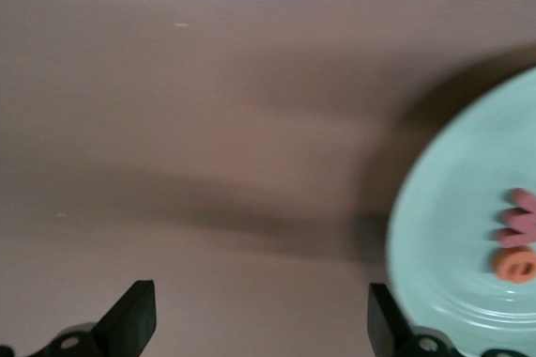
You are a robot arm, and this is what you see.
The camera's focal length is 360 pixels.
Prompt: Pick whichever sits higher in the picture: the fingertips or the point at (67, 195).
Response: the point at (67, 195)

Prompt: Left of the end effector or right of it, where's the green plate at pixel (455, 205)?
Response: right

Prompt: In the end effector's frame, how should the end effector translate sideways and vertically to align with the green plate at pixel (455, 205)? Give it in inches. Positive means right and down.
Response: (4.2, -1.1)

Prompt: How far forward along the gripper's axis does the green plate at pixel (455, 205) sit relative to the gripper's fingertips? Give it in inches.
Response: 1.8

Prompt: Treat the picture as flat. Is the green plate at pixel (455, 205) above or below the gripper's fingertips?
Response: above

